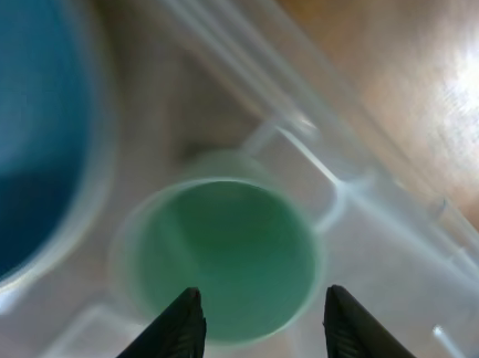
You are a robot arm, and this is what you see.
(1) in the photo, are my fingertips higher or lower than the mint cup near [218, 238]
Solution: Lower.
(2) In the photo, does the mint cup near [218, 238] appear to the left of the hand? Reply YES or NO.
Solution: YES.
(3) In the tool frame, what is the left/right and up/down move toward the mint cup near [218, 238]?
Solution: 2.9 centimetres to the left and 5.6 centimetres down.
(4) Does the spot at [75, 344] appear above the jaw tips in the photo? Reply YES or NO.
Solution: NO.
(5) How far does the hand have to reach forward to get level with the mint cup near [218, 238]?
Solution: About 11.0 centimetres.
